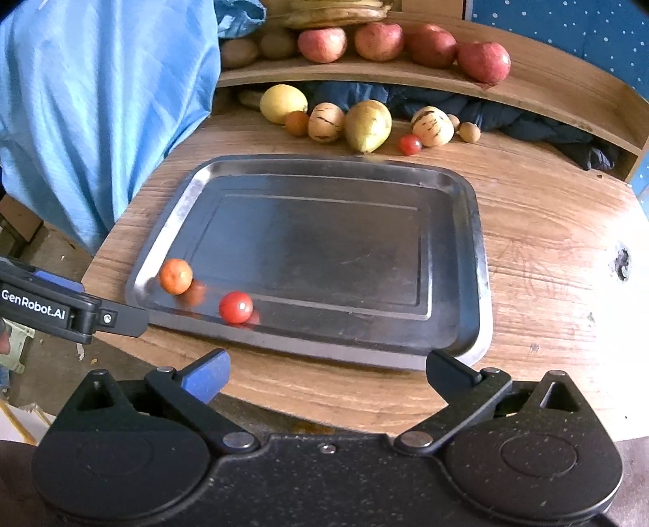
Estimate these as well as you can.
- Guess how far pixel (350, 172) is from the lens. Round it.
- 29 cm
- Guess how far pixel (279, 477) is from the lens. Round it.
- 5 cm
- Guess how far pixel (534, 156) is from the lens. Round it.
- 31 cm
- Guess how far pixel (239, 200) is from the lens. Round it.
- 29 cm
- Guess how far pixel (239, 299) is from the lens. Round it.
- 21 cm
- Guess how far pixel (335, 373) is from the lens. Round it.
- 20 cm
